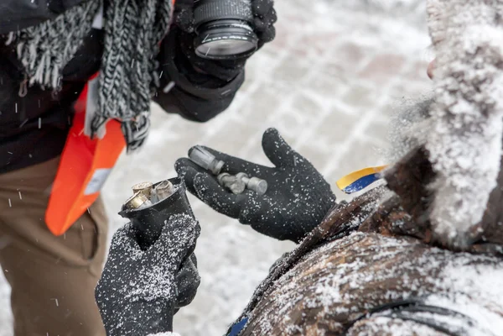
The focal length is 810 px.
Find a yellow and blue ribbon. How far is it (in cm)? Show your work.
Location: (360, 179)
Opposite edges: (339, 188), (386, 166)
Size in pixels = sqrt((386 - 339)^2 + (188 - 166)^2) = 52 px
Real size ≈ 5.3 cm
Distance from the camera = focal length * real size / size in pixels = 810 * 5.3 / 52 = 82.6 cm
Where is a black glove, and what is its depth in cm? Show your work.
Location: (281, 197)
Opposite edges: (177, 170), (333, 204)
Size in pixels = sqrt((333 - 177)^2 + (204 - 170)^2) = 160 px
Real size ≈ 19.2 cm
Distance from the camera = focal length * real size / size in pixels = 810 * 19.2 / 160 = 97.2 cm
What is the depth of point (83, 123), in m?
1.10
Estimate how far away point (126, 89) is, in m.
1.06
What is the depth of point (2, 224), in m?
1.12
